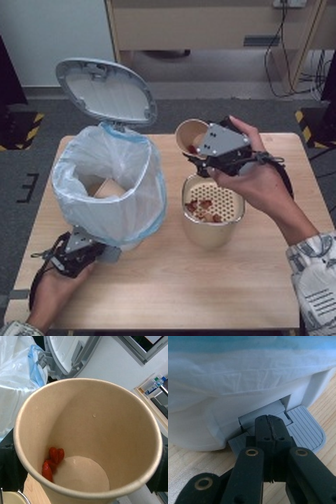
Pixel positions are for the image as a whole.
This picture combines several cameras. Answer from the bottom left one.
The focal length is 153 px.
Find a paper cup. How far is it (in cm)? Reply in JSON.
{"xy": [87, 441], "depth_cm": 14.3}
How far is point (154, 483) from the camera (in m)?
0.073
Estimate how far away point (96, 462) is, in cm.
15.4
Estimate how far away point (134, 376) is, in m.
1.377
